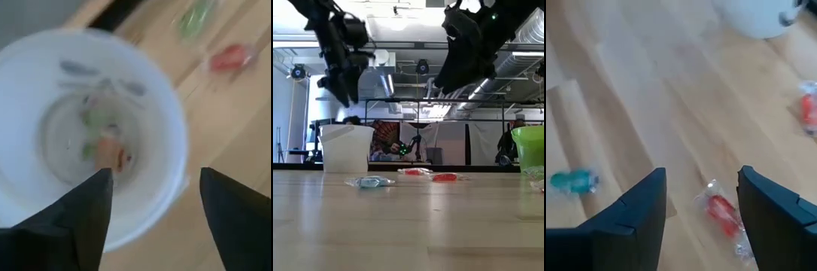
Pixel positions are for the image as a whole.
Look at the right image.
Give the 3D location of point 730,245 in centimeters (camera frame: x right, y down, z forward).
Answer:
(4.8, 10.8, 23.9)

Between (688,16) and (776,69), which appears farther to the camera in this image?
(688,16)

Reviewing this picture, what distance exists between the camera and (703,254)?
9.33 inches

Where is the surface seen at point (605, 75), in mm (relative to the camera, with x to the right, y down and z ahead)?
(-105, -83, 340)

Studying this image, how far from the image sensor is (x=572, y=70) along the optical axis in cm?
34.6

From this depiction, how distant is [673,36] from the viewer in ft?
1.203

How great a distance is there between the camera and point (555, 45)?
0.369 m

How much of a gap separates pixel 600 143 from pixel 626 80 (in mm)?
97

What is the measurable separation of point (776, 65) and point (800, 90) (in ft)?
0.160

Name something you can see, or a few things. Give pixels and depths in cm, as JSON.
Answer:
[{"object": "red candy", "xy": [722, 213], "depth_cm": 25.2}]

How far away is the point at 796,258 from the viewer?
0.060 m

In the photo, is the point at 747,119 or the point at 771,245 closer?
the point at 771,245

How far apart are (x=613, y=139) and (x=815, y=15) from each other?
1.155ft

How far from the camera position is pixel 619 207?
6.8 cm

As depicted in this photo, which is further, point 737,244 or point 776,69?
point 776,69

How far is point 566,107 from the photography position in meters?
0.319

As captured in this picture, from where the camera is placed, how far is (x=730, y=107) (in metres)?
0.308

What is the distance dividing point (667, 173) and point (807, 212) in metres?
0.216
